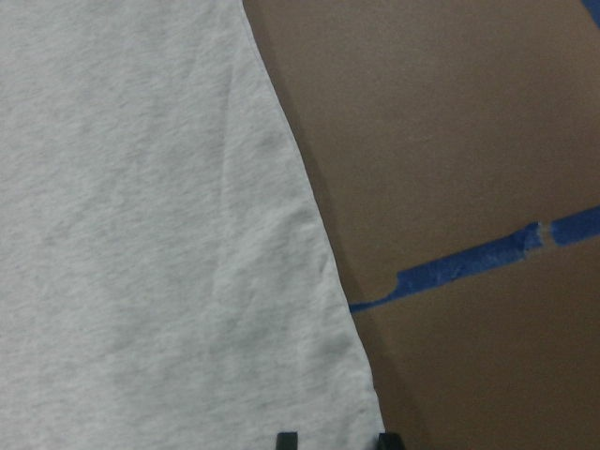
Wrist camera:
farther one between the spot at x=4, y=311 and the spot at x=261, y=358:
The spot at x=4, y=311.
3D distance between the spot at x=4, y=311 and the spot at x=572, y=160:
10.6 inches.
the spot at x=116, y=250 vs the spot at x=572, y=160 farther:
The spot at x=116, y=250.
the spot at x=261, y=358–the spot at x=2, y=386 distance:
5.1 inches.
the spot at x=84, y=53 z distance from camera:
10.1 inches.
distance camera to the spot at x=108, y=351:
7.7 inches.
